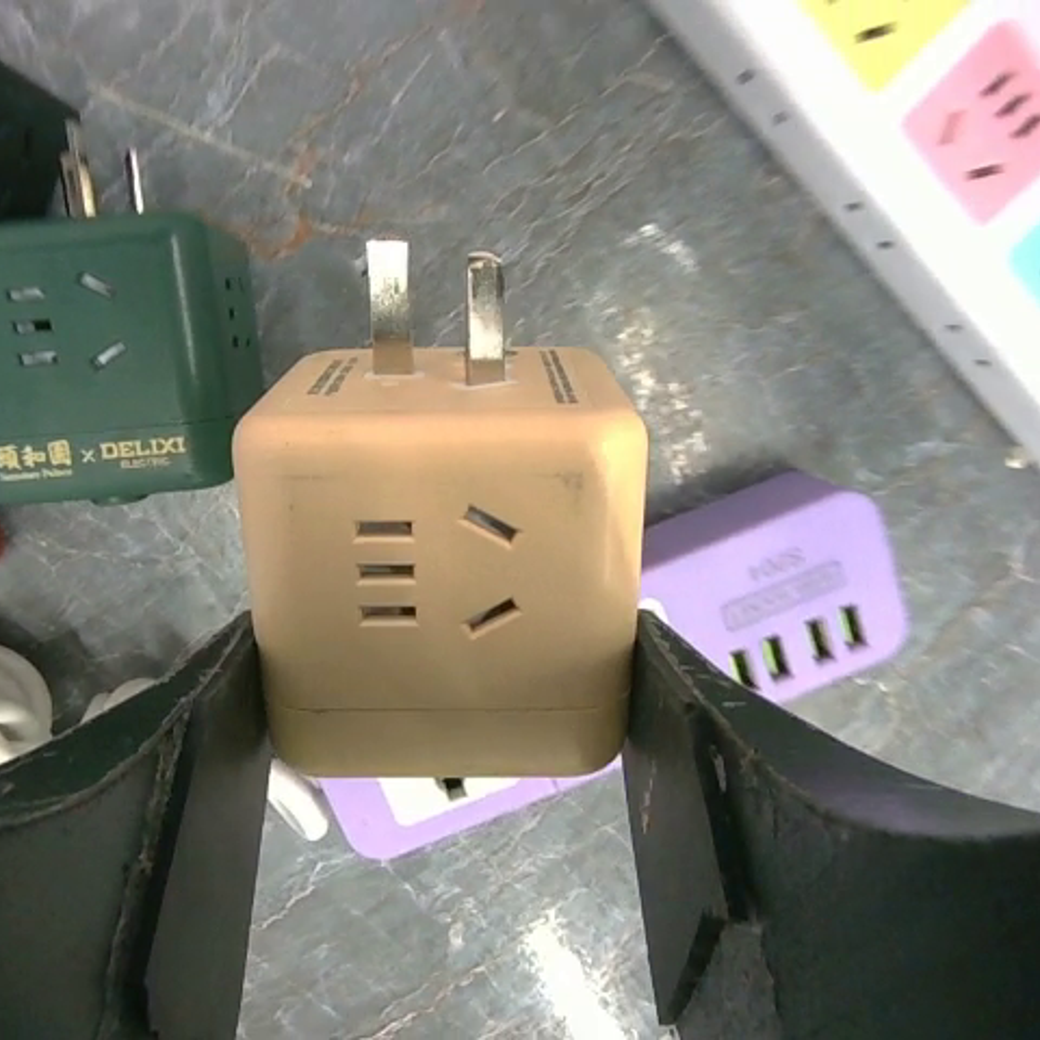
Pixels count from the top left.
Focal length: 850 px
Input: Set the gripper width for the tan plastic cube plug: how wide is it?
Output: 5.4 centimeters wide.
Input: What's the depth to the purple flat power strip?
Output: 21.8 centimeters or so.
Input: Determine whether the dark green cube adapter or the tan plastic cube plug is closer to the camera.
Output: The tan plastic cube plug, by the look of it.
